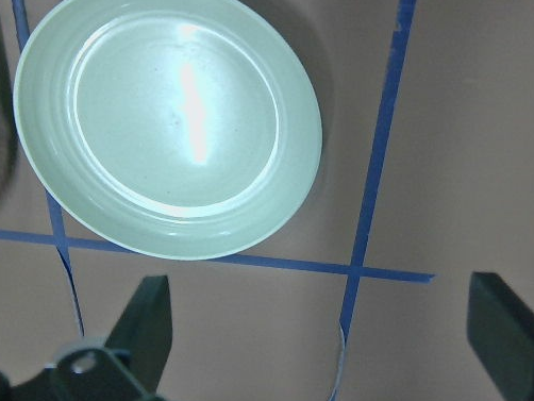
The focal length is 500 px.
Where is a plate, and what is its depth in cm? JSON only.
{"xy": [169, 123], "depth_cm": 33.4}
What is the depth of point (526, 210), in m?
0.355
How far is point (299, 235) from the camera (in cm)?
37.9
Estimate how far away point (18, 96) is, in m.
0.308
